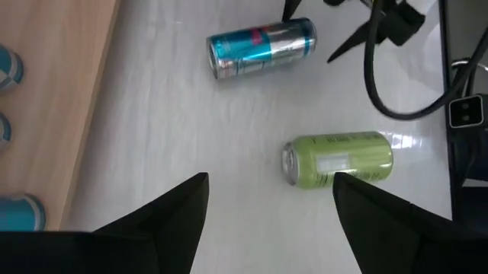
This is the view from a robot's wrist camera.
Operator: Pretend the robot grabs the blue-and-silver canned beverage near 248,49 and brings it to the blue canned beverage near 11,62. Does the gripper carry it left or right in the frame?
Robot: left
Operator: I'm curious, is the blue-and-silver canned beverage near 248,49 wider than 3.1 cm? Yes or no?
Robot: yes
